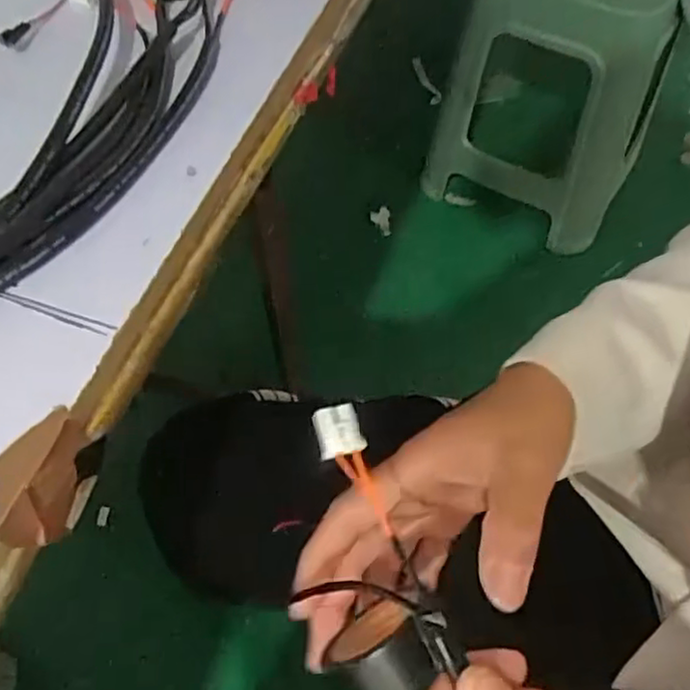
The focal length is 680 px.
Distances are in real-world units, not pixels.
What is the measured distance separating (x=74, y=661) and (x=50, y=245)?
26.70 inches

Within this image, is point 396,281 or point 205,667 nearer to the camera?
point 205,667

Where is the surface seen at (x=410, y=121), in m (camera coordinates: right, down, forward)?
(0.135, -0.462, 1.387)

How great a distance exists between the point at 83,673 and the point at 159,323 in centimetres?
68.0

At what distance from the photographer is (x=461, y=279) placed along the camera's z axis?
141.1 centimetres

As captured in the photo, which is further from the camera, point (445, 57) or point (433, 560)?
point (445, 57)

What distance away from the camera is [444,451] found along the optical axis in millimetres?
293

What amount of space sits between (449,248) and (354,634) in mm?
1187

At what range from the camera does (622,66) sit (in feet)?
3.30

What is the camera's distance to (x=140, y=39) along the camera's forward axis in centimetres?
36.9

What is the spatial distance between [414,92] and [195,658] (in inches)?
42.22

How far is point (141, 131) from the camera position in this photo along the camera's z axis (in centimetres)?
32.8

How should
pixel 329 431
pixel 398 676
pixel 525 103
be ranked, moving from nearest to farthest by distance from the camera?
1. pixel 398 676
2. pixel 329 431
3. pixel 525 103

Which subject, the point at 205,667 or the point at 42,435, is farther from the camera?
the point at 205,667

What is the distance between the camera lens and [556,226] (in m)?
1.32

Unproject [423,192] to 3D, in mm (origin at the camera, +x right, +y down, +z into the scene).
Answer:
(155, -304, 1343)

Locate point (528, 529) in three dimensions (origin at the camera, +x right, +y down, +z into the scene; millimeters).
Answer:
(70, 70, 262)

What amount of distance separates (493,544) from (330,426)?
0.08m

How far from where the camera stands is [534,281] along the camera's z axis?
1.40 m

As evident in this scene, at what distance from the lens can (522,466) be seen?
27.4 cm

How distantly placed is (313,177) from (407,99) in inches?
9.61

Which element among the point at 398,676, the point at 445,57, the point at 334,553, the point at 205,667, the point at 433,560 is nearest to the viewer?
the point at 398,676

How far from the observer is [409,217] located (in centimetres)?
138.0
